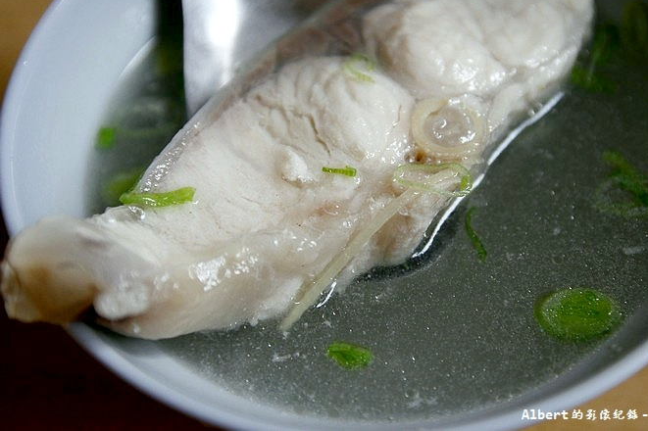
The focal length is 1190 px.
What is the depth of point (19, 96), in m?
0.207
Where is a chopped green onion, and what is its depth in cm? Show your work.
Position in the image: (577, 314)
Edge pixels: (534, 313), (622, 315)
Size in pixels = sqrt((622 - 534)^2 + (315 - 313)^2) = 88 px
Actual size: about 1.5 cm
Distance from the camera = focal length * actual size / size in pixels = 1190 * 1.5 / 88 = 20.3 cm
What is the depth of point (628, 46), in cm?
24.3
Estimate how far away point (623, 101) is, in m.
0.234
